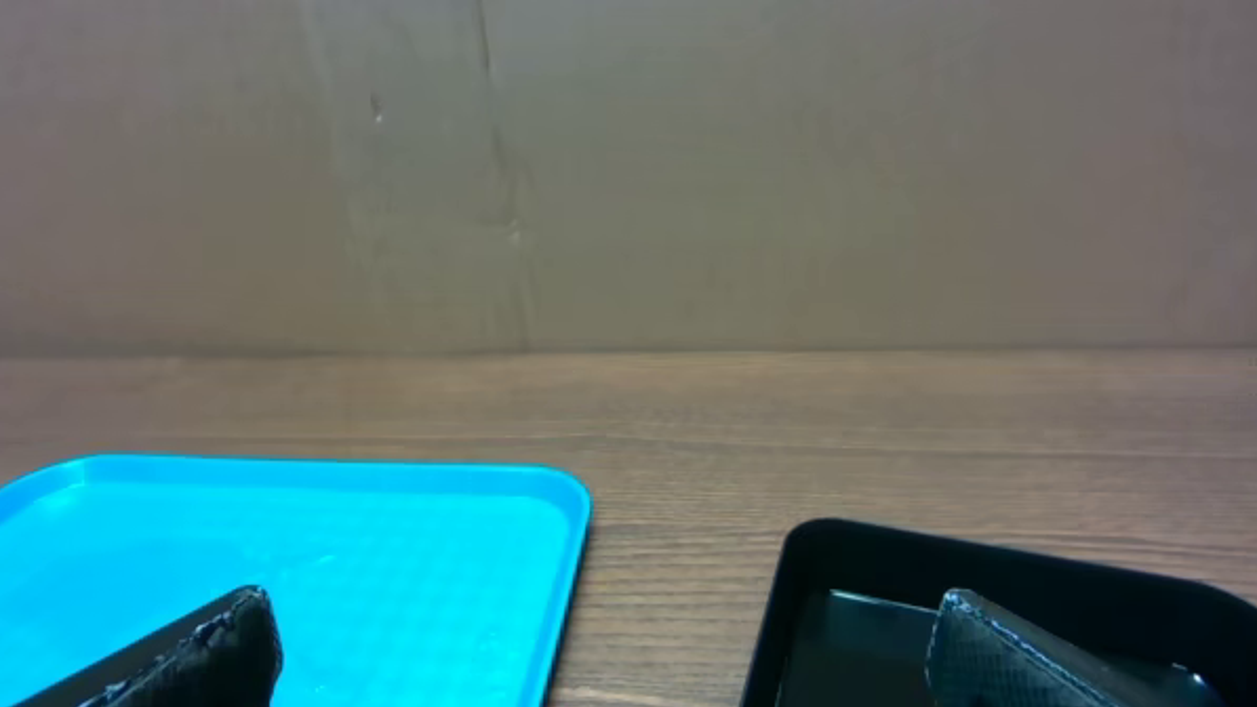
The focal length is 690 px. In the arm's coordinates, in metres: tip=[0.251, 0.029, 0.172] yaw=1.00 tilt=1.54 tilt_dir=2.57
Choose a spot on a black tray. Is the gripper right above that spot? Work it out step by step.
Black tray: at (1161, 623)
Spot straight below the gripper: below the picture
Error right in the picture ~ 0.226 m
Error up in the picture ~ 0.143 m
Picture right, in the arm's axes = (cos(yaw), sin(yaw)) = (cos(1.00), sin(1.00)) = (0.540, 0.841)
Picture up, in the arm's axes = (-sin(yaw), cos(yaw)) = (-0.841, 0.540)
Move = error right * picture right + error up * picture up = 0.226 * (0.540, 0.841) + 0.143 * (-0.841, 0.540) = (0.002, 0.267) m
Goal = tip + move = (0.251, 0.029) + (0.002, 0.267) = (0.253, 0.296) m
Distance to move = sqrt(0.002**2 + 0.267**2) = 0.267 m
Lined up (within 0.02 m)? 0.267 >= 0.02, so no
